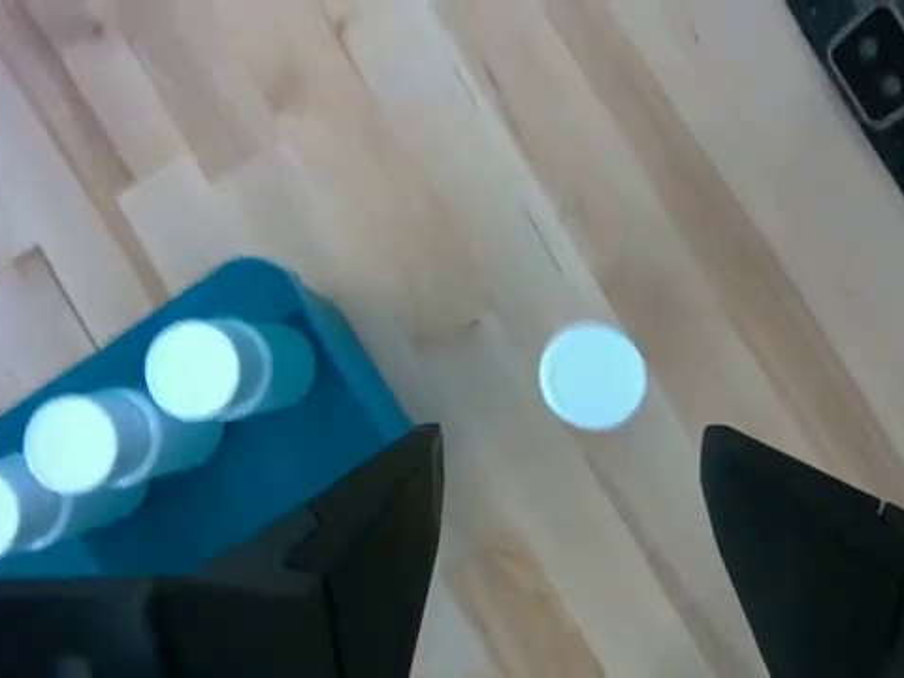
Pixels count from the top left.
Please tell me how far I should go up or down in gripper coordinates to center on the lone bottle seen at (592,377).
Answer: down by 29 millimetres
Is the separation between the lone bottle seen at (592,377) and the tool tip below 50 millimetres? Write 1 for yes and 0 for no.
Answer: 0
